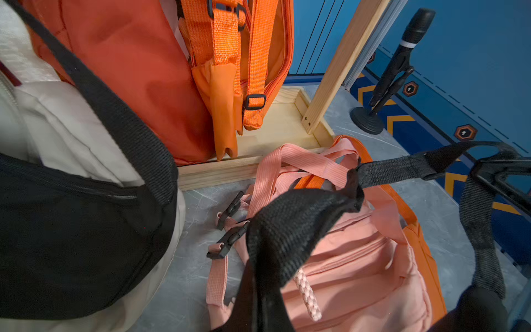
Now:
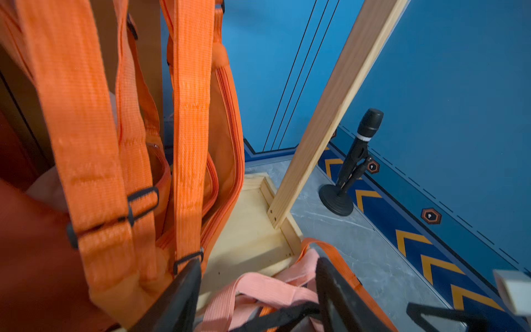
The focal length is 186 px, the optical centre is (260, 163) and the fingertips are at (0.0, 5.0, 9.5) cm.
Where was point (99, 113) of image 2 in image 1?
out of view
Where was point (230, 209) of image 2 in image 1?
[279, 83]
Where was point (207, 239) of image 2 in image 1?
[265, 96]
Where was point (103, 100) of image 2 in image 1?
out of view
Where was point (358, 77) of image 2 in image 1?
out of view
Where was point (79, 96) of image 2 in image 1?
out of view
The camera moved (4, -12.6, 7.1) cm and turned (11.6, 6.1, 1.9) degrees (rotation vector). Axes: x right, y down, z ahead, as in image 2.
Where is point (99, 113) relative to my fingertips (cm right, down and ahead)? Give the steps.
Match in image 1: out of view, so can't triangulate
Estimated depth ≈ 9.6 cm
Right of the camera ≈ -8.3 cm
Down from the camera ≈ -2.4 cm
Offset = (right, down, depth) - fingertips = (-8.3, -2.4, 9.6) - (0.0, 5.0, 9.5) = (-8.3, -7.4, 0.1) cm
Would the fingertips close on that exact spot? no
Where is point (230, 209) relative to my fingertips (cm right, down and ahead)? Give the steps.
Match in image 1: (279, 83)
Lens distortion: small, but non-square pixels can throw off triangulation
Estimated depth ≈ 27.2 cm
Right of the camera ≈ -4.4 cm
Down from the camera ≈ 6.4 cm
Offset = (right, down, depth) - fingertips = (-4.4, 6.4, 27.2) - (0.0, 5.0, 9.5) = (-4.4, 1.4, 17.7) cm
Would the fingertips close on that exact spot? no
